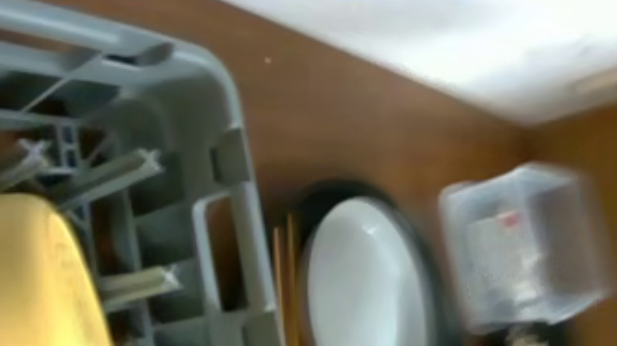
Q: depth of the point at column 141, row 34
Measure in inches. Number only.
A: 10.6
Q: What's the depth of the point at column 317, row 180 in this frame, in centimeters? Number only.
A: 53.5
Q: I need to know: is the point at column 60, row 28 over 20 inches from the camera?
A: no
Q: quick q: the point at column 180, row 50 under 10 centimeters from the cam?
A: no
